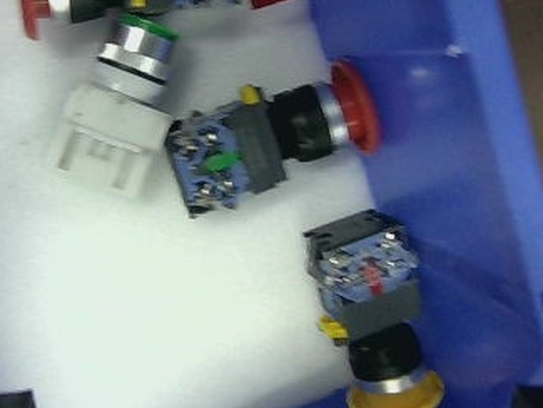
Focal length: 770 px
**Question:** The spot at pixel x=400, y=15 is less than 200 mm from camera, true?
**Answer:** No.

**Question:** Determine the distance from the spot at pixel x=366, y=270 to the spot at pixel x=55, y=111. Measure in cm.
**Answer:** Approx. 14.5 cm.

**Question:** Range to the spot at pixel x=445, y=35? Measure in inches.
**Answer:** Approx. 9.1 in.

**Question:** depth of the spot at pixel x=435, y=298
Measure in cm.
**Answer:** Approx. 32.2 cm.

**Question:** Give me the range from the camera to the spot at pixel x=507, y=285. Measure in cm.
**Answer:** Approx. 25.8 cm.

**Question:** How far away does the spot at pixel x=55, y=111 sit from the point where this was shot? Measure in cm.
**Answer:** Approx. 31.6 cm.

